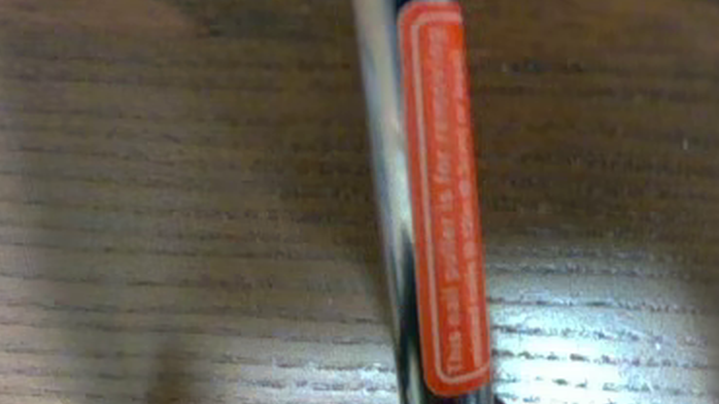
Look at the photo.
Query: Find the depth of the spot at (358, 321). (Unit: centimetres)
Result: The camera is separated from the spot at (358, 321) by 9.5 centimetres.
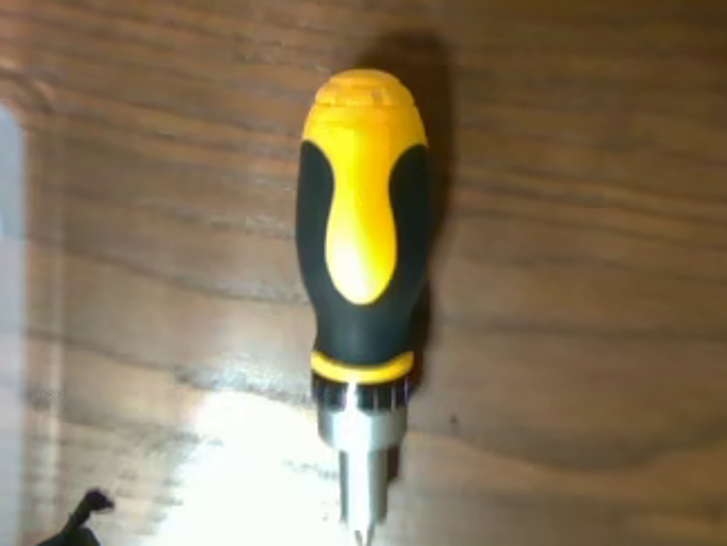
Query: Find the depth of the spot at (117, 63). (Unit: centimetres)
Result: The camera is separated from the spot at (117, 63) by 18.3 centimetres.
